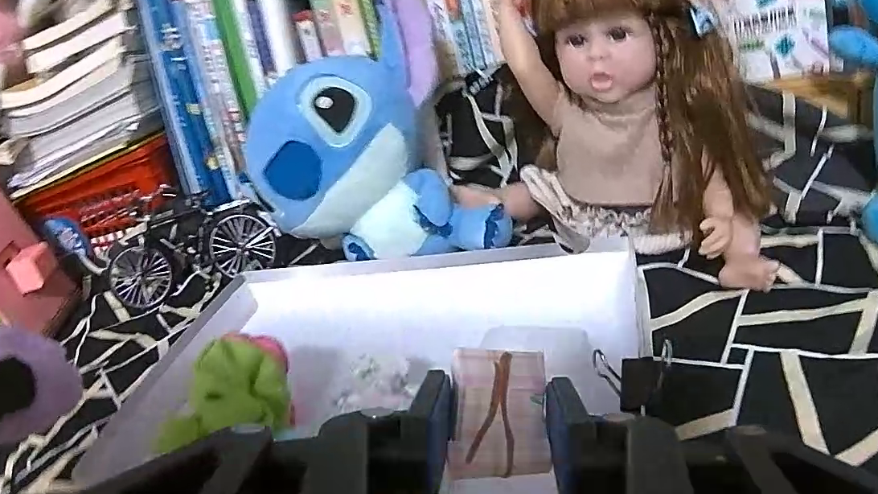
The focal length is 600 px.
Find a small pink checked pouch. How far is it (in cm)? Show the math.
Pixel: (499, 415)
Opposite edges: (494, 350), (498, 478)
Span in pixels = √((498 - 494)² + (478 - 350)²) = 128 px
Real span ≈ 2.7 cm
Depth = focal length · real span / span in pixels = 600 · 2.7 / 128 = 12.7 cm
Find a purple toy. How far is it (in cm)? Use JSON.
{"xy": [58, 380], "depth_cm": 16.1}
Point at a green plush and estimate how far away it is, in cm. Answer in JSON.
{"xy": [238, 389], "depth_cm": 26.1}
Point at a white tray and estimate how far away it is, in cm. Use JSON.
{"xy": [423, 294], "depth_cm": 40.0}
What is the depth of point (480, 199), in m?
0.433
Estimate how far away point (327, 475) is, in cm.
7.3
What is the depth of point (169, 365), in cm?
34.8
